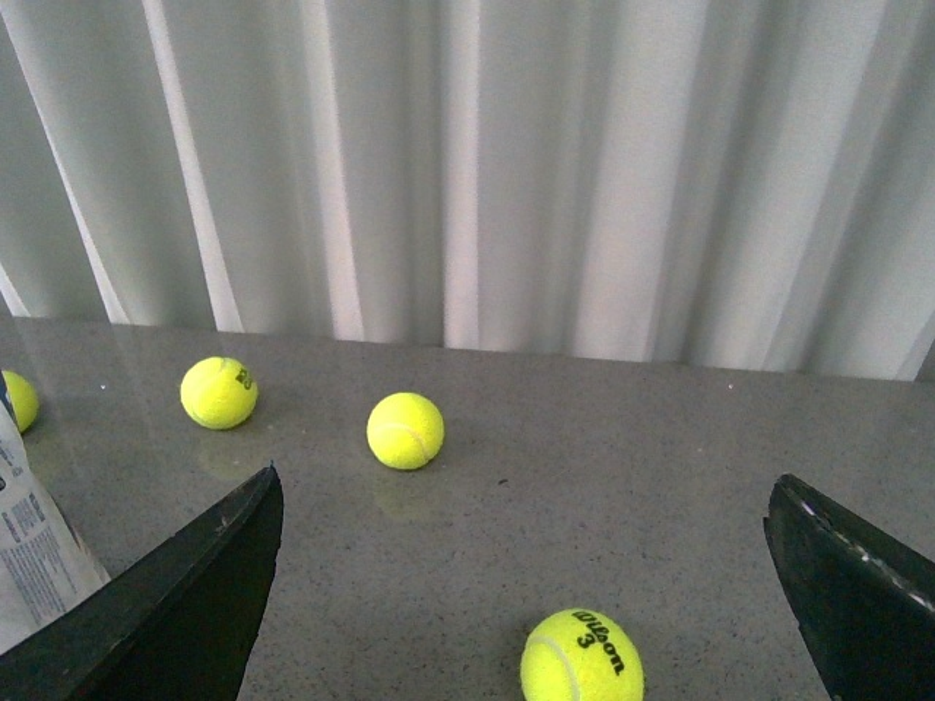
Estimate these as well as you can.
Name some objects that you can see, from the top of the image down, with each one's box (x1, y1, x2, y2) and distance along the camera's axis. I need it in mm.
- yellow tennis ball: [180, 356, 259, 429]; 539 mm
- yellow tennis ball: [3, 369, 39, 434]; 540 mm
- yellow tennis ball: [367, 393, 444, 470]; 495 mm
- yellow tennis ball: [520, 609, 644, 701]; 310 mm

